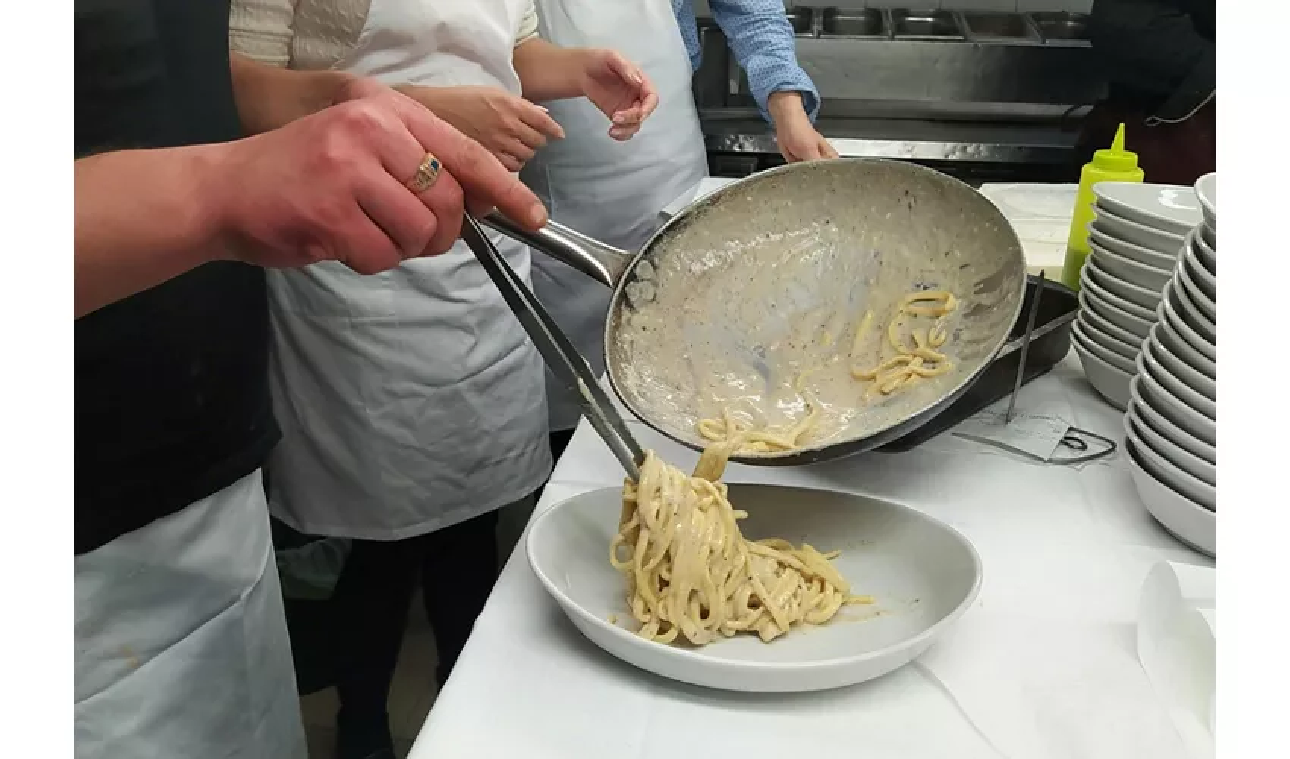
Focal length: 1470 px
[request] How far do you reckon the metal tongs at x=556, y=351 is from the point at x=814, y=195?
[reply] 0.290 m
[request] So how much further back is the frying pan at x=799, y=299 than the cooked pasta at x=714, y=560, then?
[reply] Just about 0.191 m.
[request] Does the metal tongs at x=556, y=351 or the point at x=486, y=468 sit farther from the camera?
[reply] The point at x=486, y=468 lies farther out.
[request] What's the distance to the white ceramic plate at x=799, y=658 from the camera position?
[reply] The depth is 0.857 m.
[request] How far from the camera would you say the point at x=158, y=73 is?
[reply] Depth: 0.880 m.
